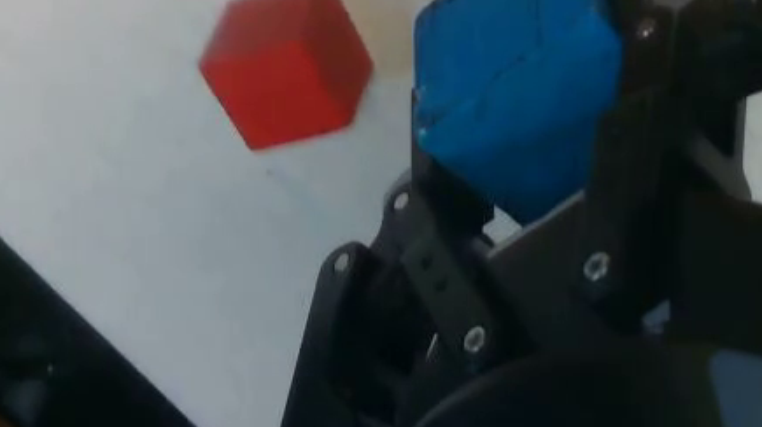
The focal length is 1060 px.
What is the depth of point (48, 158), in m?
0.552
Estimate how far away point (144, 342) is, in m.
0.648
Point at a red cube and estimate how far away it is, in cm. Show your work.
Position in the image: (288, 62)
Edges: (219, 98), (357, 30)
Size in the image = √((357 - 219)² + (98 - 30)²) = 154 px
Physical size ≈ 6.7 cm
Depth = focal length · physical size / size in the image = 1060 · 6.7 / 154 = 46.1 cm
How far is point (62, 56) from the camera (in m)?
0.504
